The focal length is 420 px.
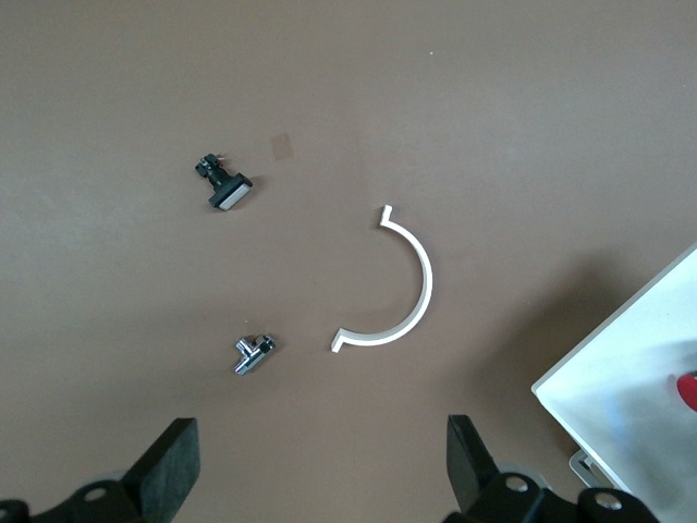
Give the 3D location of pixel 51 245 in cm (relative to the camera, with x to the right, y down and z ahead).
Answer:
(-37.3, -2.6, 51.9)

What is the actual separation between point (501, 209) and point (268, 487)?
47.9 centimetres

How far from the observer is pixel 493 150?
20.71 inches

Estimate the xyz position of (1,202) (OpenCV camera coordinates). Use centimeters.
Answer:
(-42.8, -7.8, 51.1)

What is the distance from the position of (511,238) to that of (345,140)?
24.4 cm

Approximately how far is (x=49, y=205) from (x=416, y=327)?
1.581 ft

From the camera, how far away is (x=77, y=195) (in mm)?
514

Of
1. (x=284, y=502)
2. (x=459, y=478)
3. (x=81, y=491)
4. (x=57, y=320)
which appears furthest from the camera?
(x=284, y=502)

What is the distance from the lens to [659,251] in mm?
547

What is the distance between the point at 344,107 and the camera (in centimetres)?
51.3

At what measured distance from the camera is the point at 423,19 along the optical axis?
505mm

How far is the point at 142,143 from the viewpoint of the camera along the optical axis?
50.9cm

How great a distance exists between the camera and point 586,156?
531 mm

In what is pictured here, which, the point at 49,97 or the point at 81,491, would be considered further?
the point at 49,97

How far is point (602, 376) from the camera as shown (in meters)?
0.455

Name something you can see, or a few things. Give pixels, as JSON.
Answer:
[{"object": "red cap", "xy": [687, 391]}]

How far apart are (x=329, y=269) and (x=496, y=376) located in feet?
0.864

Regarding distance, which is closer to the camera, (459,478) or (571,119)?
(459,478)
